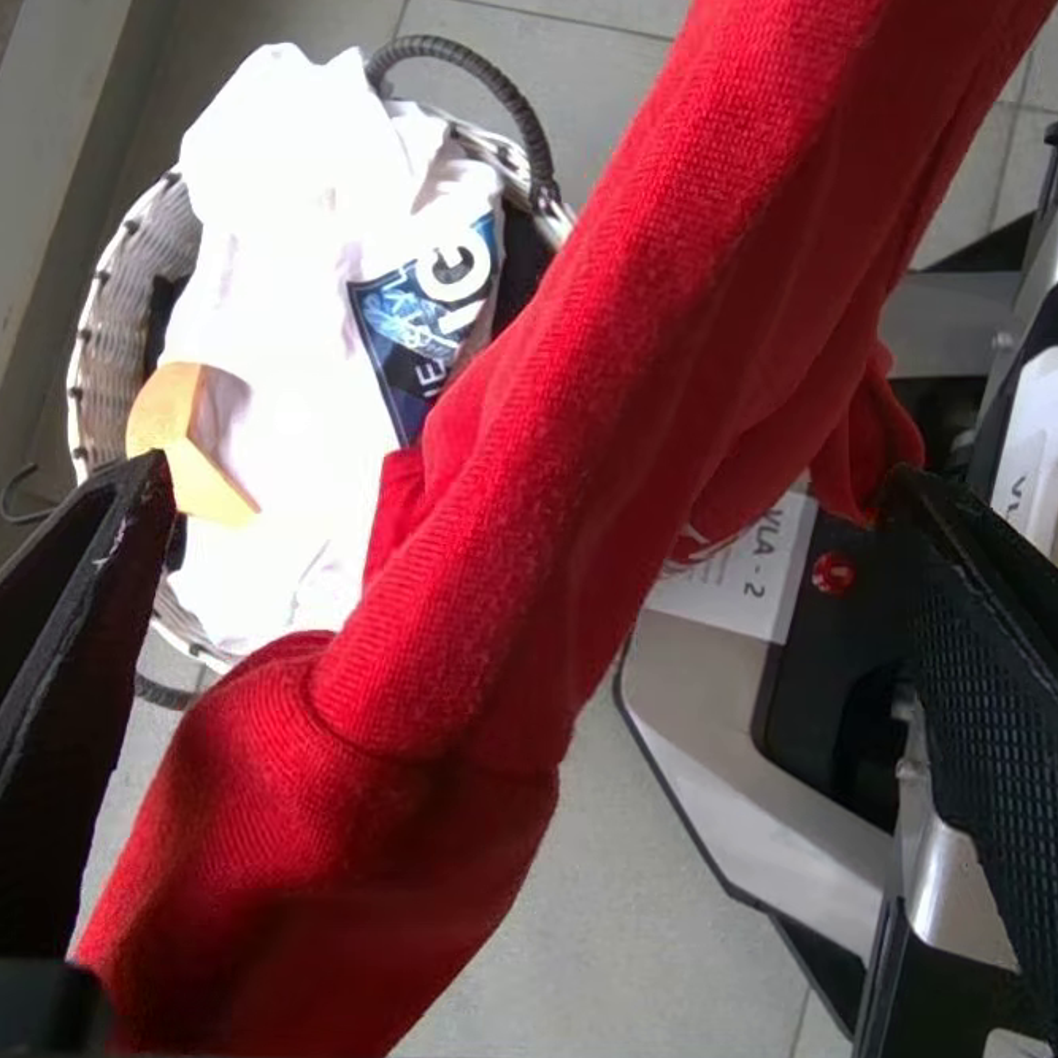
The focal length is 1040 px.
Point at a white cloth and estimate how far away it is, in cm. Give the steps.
Location: (340, 189)
Edges: (185, 604), (371, 90)
Span in pixels = sqrt((371 - 185)^2 + (604 - 90)^2) = 547 px
Real span: about 34.4 cm
Depth = focal length * real span / span in pixels = 1040 * 34.4 / 547 = 65.4 cm
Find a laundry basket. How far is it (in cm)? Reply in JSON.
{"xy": [149, 256], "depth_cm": 70.9}
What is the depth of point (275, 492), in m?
0.660
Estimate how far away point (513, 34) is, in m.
1.043
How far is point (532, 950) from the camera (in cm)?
93.1
